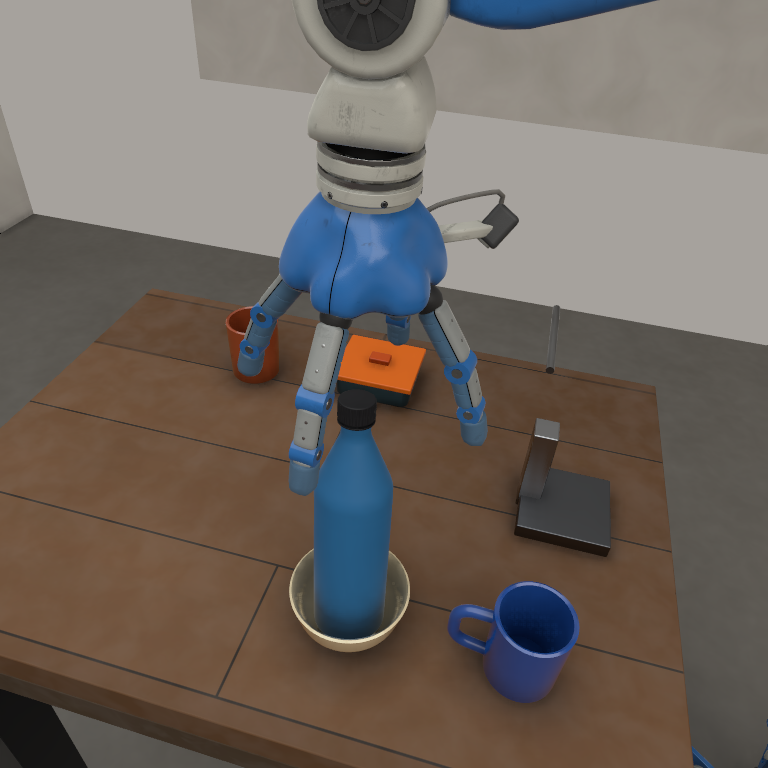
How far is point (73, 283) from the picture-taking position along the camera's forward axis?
8.269ft

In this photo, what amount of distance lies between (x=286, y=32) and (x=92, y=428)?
14.501ft

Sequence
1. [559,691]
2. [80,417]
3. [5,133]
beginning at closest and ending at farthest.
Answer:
1. [559,691]
2. [80,417]
3. [5,133]

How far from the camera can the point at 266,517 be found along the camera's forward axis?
2.335 feet

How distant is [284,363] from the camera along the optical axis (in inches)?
36.48

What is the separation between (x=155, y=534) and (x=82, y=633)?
4.70 inches

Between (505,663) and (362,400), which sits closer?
(362,400)

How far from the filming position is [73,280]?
2537 mm

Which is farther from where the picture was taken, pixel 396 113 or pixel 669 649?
pixel 669 649

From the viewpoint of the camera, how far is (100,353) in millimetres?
922

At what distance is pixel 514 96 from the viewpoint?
4.327 m

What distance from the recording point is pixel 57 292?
8.087 ft

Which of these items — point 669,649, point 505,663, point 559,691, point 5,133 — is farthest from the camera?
point 5,133

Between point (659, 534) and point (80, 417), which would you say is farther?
point (80, 417)

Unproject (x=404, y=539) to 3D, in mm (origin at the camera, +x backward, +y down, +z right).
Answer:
(-698, 167, 22)

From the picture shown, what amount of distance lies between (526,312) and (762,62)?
8.889 feet

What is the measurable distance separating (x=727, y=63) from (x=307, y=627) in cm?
451.6

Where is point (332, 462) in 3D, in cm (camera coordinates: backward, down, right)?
(-51.0, 6.2, -4.0)

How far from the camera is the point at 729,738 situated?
131.5 centimetres

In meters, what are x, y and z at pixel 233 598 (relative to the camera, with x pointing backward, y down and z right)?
(-0.633, 0.209, -0.147)

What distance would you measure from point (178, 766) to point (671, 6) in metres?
4.436

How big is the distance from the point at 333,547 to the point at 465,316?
202.5 cm

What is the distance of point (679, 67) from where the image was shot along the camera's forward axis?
398.6cm
